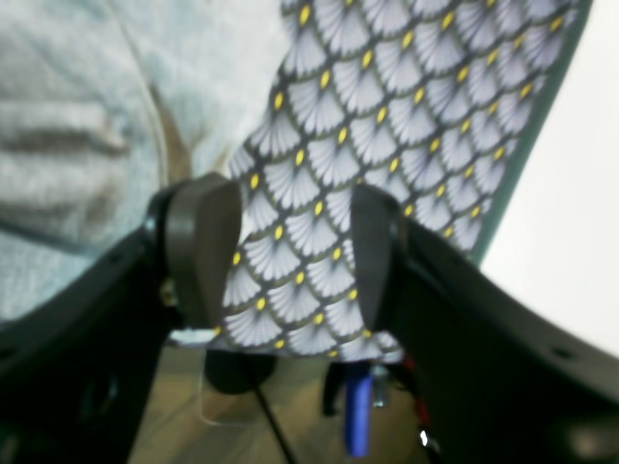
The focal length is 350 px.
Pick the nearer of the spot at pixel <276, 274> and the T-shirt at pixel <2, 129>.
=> the T-shirt at pixel <2, 129>
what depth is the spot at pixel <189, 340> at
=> 161 millimeters
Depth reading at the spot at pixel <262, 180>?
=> 175 millimeters
